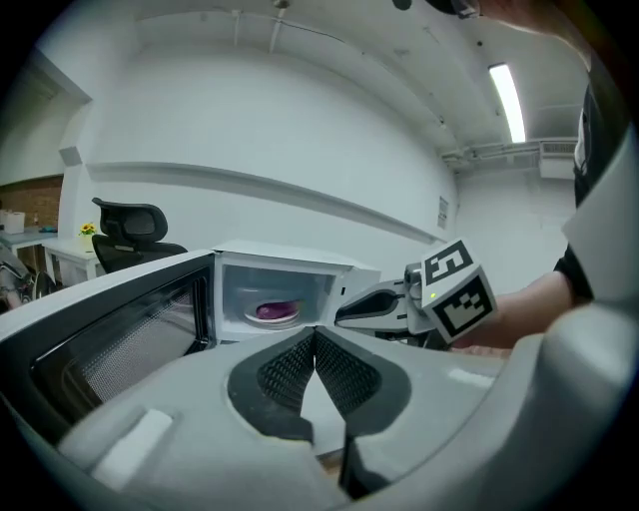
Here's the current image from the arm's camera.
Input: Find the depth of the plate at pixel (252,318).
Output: 37.0 centimeters, roughly.
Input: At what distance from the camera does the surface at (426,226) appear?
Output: Roughly 209.6 centimeters from the viewpoint.
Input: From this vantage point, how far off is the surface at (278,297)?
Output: Estimated at 58.3 centimeters.
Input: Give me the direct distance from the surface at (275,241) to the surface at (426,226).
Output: Estimated: 230.1 centimeters.
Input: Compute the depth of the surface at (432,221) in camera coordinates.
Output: Estimated at 215.6 centimeters.
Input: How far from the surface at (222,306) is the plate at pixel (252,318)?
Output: 8.6 centimeters
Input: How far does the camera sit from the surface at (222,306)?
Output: 33.0 centimeters, roughly.
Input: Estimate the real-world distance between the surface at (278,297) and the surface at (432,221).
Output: Around 273.9 centimeters, point to point.
